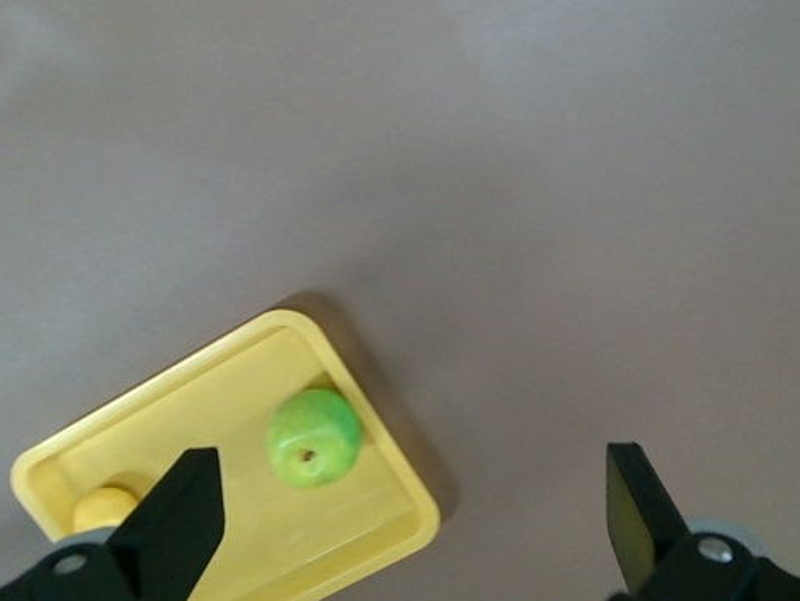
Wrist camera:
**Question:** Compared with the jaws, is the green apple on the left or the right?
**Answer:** Left.

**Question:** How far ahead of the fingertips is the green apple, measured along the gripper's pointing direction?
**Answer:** About 14.8 inches.

